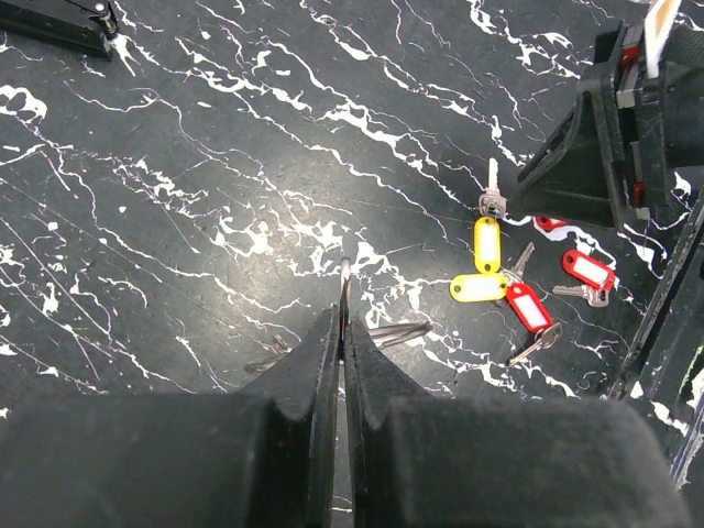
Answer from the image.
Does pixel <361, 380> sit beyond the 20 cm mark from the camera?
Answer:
No.
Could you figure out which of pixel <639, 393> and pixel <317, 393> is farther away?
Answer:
Pixel <639, 393>.
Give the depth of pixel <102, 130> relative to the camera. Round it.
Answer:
Approx. 32 cm.
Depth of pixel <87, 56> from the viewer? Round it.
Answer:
Approx. 33 cm.
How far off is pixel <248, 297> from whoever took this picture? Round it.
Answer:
Approx. 32 cm.
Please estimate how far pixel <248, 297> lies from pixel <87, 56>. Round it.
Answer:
Approx. 22 cm.
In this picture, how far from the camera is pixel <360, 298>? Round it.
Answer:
Approx. 34 cm.
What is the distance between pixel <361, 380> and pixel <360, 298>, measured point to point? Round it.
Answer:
Approx. 25 cm.
